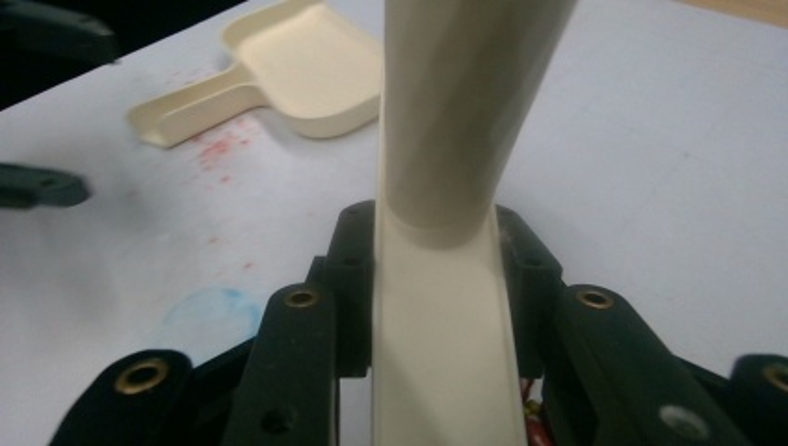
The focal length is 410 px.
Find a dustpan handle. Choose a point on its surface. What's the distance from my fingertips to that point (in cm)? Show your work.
Where the fingertips would meet: pixel (425, 246), depth ~ 11.2 cm
Dustpan handle: pixel (181, 114), depth ~ 25.6 cm
Forward = object depth - fingertip depth = 25.6 - 11.2 = 14.4 cm
Right of the fingertips ~ -14.4 cm
Down from the fingertips ~ -7.5 cm
Distance = sqrt(forward**2 + right**2 + down**2) = sqrt(14.4**2 + (-14.4)**2 + (-7.5)**2) = 21.7 cm
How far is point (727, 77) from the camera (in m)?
0.245
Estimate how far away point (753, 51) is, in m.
0.256
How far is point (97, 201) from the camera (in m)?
0.243
